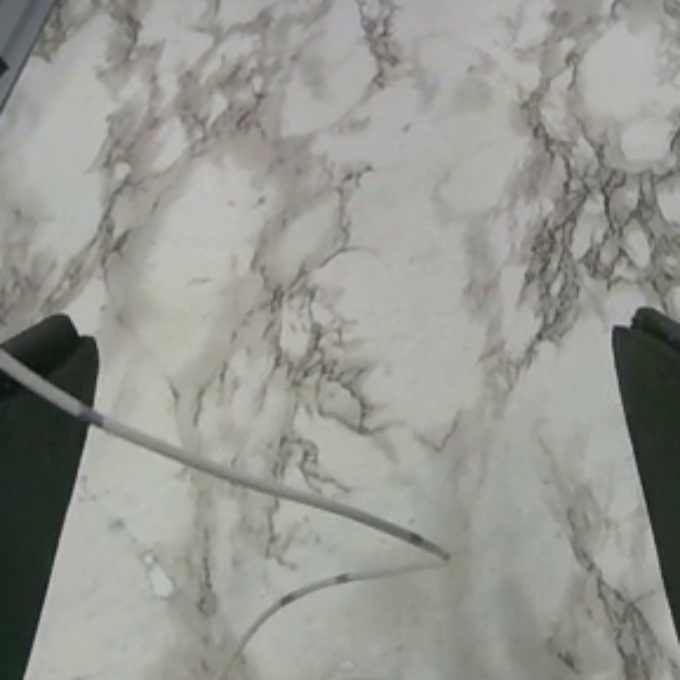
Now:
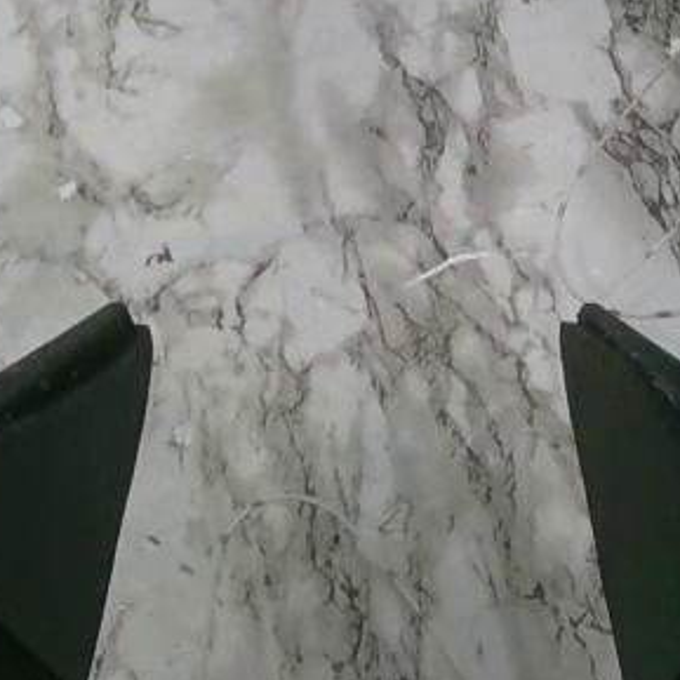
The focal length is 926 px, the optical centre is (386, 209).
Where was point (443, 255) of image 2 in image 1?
out of view
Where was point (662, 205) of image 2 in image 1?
out of view
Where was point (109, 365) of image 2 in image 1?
on the gripper
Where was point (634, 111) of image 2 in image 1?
out of view
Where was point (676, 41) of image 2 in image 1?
out of view
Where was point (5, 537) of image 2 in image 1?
on the gripper
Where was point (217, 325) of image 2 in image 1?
out of view
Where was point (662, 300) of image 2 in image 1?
out of view
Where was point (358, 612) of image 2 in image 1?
out of view
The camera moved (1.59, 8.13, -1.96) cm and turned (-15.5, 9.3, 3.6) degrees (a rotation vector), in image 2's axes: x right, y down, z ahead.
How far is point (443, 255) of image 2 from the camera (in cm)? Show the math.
Match in image 1: out of view, so can't triangulate
Depth by eye ≈ 30.0 cm
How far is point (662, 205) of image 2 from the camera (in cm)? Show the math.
Match in image 1: out of view, so can't triangulate
Depth by eye ≈ 30.3 cm
